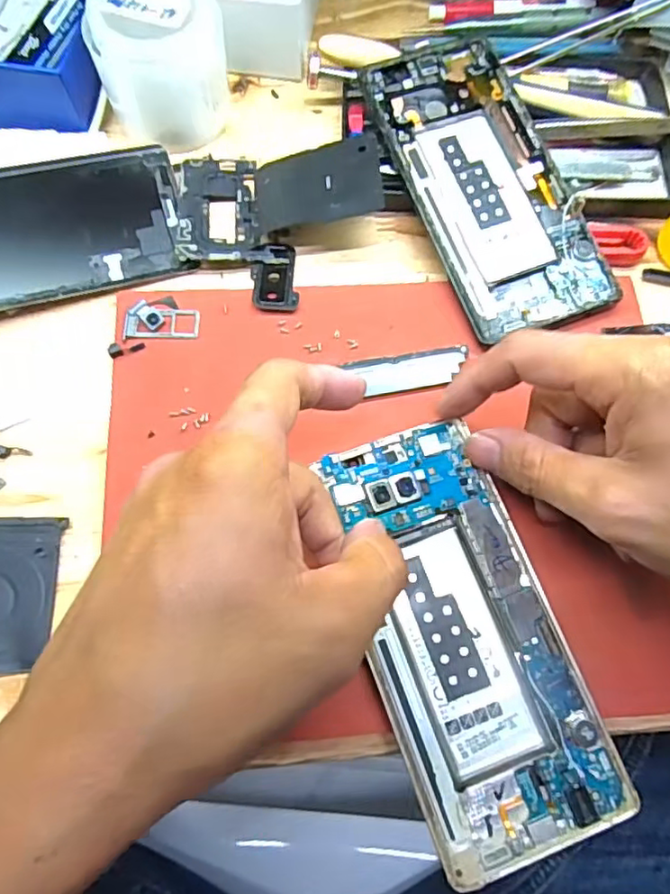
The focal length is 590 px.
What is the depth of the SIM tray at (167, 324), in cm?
27.1
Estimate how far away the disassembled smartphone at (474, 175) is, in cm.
28.9
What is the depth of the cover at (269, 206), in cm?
29.1
